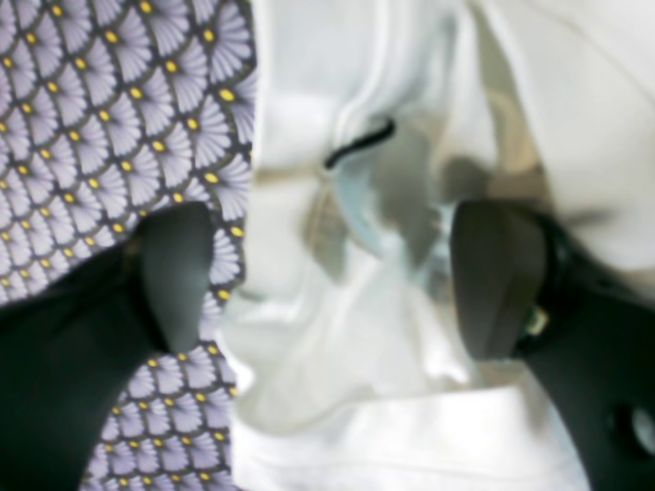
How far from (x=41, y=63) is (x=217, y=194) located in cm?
11.5

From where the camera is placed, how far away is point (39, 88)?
7.50 inches

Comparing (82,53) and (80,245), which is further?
(80,245)

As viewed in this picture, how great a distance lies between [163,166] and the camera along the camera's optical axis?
0.566 ft

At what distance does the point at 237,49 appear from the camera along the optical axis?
0.142 meters

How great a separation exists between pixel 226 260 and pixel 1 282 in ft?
0.634

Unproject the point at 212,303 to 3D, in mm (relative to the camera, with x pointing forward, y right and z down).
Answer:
(188, -58, 29)

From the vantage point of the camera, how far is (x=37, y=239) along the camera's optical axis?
0.225 meters

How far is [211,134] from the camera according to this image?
0.158 m

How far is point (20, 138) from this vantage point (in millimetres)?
208

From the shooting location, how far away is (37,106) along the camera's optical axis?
0.639 feet

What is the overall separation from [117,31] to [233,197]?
0.282ft

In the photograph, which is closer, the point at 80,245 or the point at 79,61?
the point at 79,61

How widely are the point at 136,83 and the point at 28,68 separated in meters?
0.074

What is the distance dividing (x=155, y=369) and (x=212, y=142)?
14.3cm

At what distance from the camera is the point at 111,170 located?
0.186 m

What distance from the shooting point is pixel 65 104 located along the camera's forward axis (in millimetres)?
186

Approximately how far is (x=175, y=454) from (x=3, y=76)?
0.238 metres

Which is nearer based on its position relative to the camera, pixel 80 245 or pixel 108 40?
pixel 108 40

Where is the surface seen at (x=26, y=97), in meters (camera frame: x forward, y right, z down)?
(0.196, -0.158, -0.077)

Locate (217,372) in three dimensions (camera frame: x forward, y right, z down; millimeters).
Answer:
(202, -60, 69)
